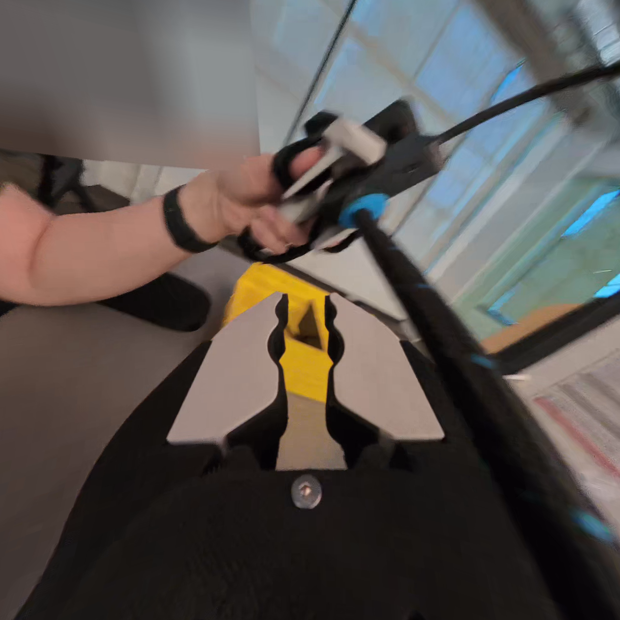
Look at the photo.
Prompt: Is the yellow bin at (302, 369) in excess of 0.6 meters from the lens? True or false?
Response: False

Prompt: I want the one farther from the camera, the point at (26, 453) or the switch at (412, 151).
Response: The point at (26, 453)

